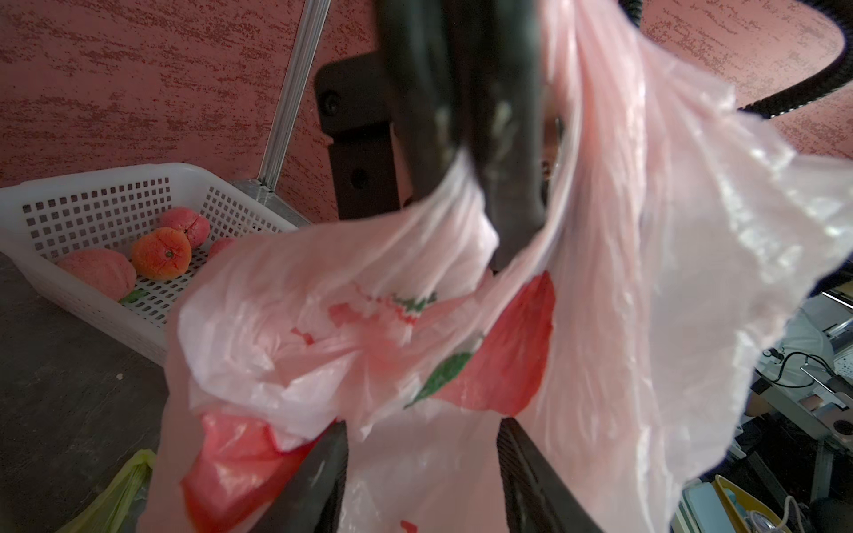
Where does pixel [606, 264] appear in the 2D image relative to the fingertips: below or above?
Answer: Above
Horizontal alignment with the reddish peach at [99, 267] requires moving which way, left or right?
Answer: Left
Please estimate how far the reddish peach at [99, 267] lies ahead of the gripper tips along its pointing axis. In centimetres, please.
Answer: About 23.1 centimetres
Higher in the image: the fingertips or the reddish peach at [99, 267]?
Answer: The reddish peach at [99, 267]
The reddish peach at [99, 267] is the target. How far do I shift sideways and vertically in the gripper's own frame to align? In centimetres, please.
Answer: 35.7 centimetres left, 6.4 centimetres down
